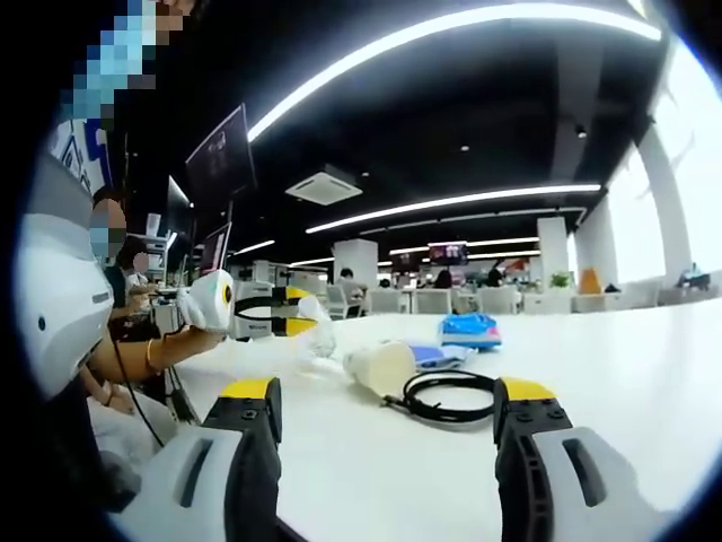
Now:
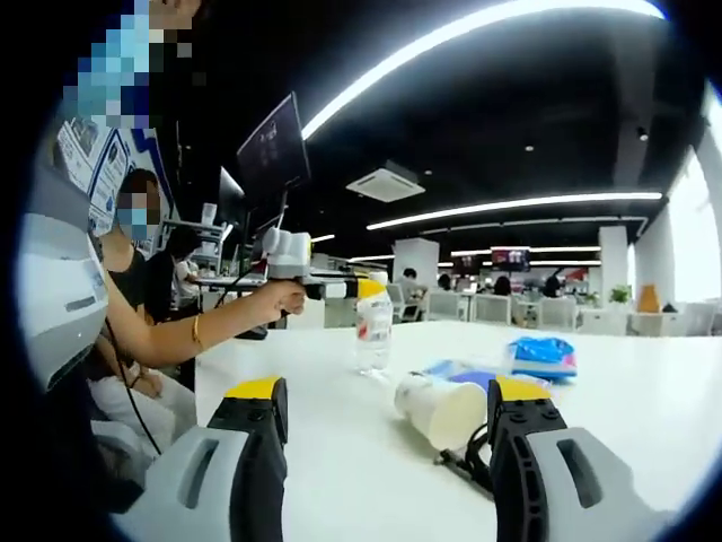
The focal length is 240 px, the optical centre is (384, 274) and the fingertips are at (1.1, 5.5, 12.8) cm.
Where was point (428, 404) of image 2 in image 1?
[364, 359]
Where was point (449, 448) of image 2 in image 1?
[390, 394]
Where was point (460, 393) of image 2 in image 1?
[389, 348]
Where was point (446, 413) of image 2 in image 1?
[381, 365]
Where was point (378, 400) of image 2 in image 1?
[333, 378]
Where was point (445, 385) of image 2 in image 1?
[378, 345]
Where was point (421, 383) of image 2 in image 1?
[361, 348]
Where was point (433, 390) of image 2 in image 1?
[370, 350]
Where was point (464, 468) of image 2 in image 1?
[402, 405]
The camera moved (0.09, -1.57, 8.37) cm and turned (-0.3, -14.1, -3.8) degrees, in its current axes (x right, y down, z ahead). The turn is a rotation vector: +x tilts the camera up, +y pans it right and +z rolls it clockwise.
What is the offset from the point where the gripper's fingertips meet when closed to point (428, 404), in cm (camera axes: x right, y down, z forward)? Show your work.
Same point in image 1: (364, 359)
Lens distortion: too large to triangulate
Depth by eye ~ 19.4 cm
Right of the camera ~ 4.0 cm
Down from the camera ~ 11.9 cm
Offset = (right, down, depth) - fingertips = (4.0, 11.9, 19.4) - (1.1, 5.5, 12.8) = (2.9, 6.4, 6.6) cm
Between the fingers? no
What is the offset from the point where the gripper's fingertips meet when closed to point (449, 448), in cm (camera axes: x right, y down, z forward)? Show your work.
Same point in image 1: (390, 394)
Lens distortion: too large to triangulate
Depth by eye ~ 17.7 cm
Right of the camera ~ 6.2 cm
Down from the camera ~ 16.5 cm
Offset = (right, down, depth) - fingertips = (6.2, 16.5, 17.7) - (1.1, 5.5, 12.8) = (5.1, 11.0, 4.9) cm
Between the fingers? no
